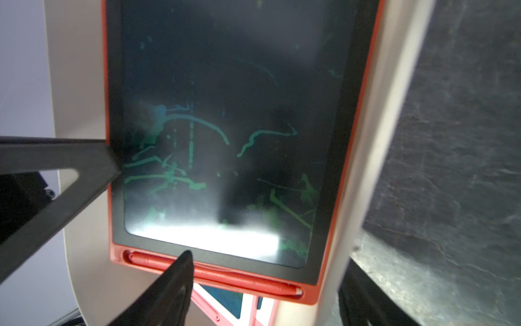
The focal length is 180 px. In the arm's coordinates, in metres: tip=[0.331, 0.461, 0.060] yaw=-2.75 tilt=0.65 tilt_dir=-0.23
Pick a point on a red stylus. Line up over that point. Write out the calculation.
Red stylus: pixel (248, 279)
Where the gripper would land: (265, 260)
Offset right in the picture ≈ -0.009 m
Offset up in the picture ≈ -0.012 m
Picture right, in the arm's axes = (cos(yaw), sin(yaw)) = (cos(-2.75), sin(-2.75)) = (-0.924, -0.382)
Picture up, in the arm's axes = (-sin(yaw), cos(yaw)) = (0.382, -0.924)
Move = offset right × picture right + offset up × picture up = -0.009 × (-0.924, -0.382) + (-0.012) × (0.382, -0.924) = (0.004, 0.015) m
New position = tip + move = (0.331, 0.461) + (0.004, 0.015) = (0.335, 0.476) m
Distance to move = √(0.004² + 0.015²) = 0.016 m
Lined up before the move (within 0.02 m)? 0.016 < 0.02, so yes
